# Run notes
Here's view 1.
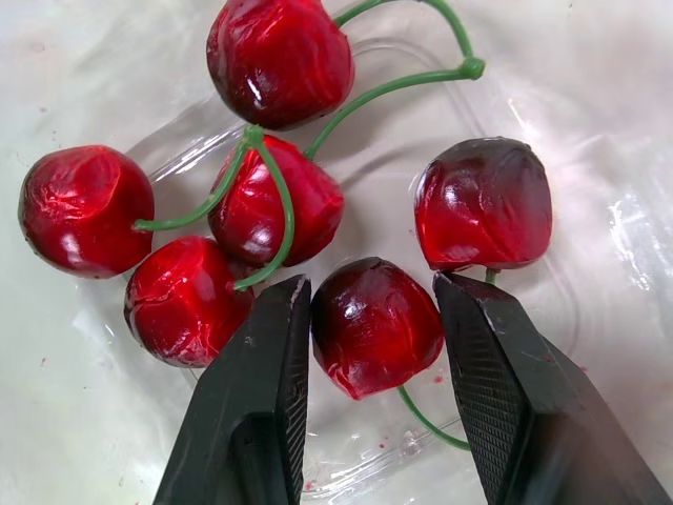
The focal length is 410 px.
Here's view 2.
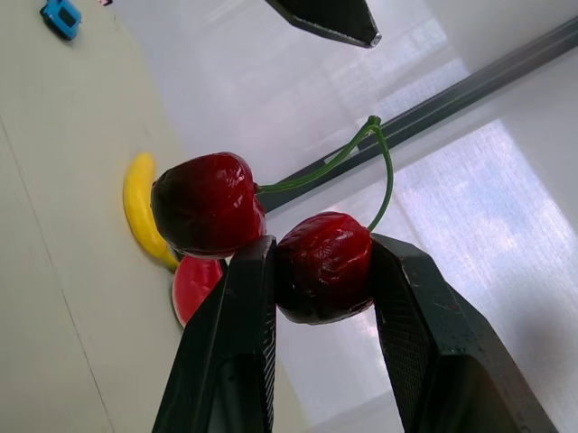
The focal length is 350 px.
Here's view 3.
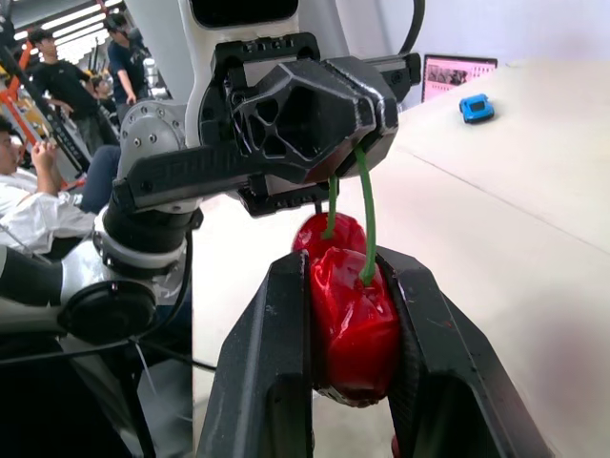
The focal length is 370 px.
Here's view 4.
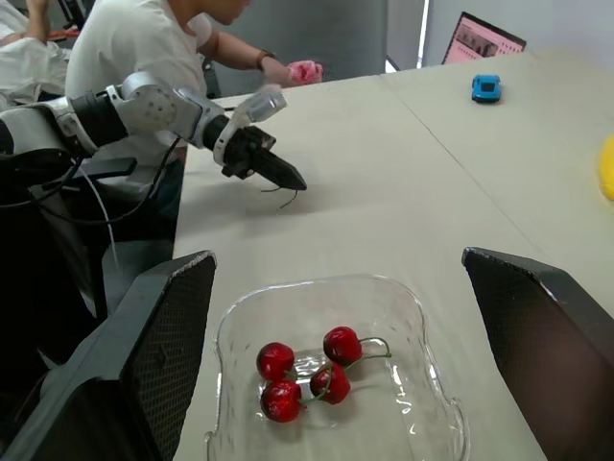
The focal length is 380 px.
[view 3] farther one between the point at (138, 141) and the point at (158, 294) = The point at (158, 294).
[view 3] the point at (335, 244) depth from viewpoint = 8 cm.
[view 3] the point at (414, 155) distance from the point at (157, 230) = 44 cm.
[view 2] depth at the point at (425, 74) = 75 cm.
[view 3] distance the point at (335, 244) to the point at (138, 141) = 18 cm.
